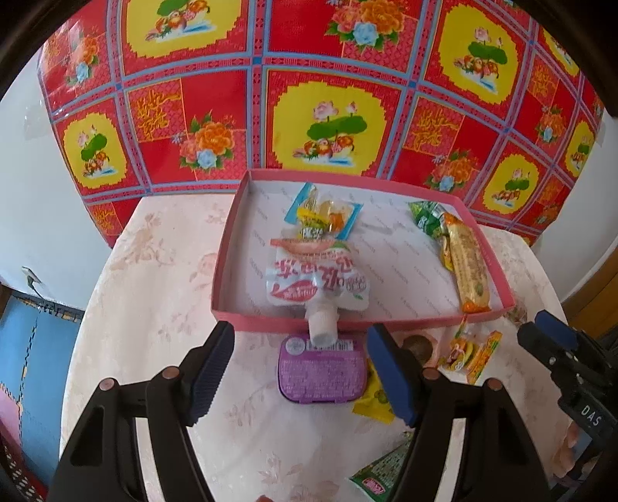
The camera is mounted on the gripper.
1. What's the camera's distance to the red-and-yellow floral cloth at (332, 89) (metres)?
Approximately 0.175 metres.
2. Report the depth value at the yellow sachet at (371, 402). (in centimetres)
It's roughly 12.6 centimetres from the lens.
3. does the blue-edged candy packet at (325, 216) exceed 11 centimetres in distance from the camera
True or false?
true
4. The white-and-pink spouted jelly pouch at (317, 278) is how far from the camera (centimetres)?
14.9 centimetres or so.
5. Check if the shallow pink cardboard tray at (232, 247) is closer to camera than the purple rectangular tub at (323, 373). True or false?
false
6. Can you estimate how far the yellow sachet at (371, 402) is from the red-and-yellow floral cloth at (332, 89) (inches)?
I get 10.0 inches.
